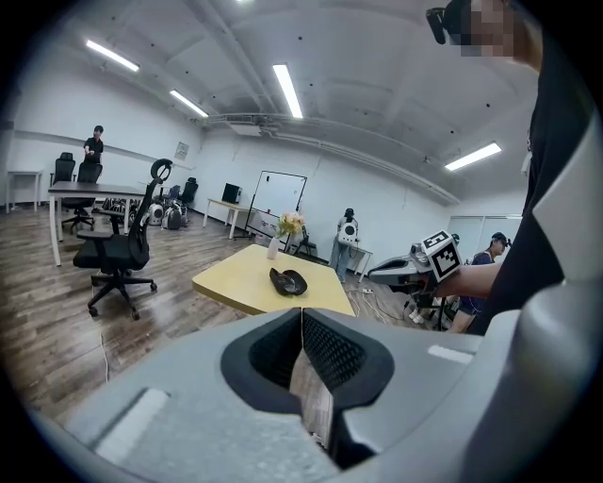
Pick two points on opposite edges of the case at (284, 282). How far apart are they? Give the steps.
True span ~ 14.2 cm
Edges: (271, 281), (306, 284)
Span in pixels = sqrt((306 - 271)**2 + (284 - 281)**2) = 35 px
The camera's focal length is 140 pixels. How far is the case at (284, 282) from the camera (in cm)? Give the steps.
Distance = focal length * true span / span in pixels = 140 * 14.2 / 35 = 56.8 cm
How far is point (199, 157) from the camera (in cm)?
421.5
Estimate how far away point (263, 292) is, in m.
0.497
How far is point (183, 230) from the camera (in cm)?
259.9
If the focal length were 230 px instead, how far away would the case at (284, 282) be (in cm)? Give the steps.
Distance = focal length * true span / span in pixels = 230 * 14.2 / 35 = 93.3 cm
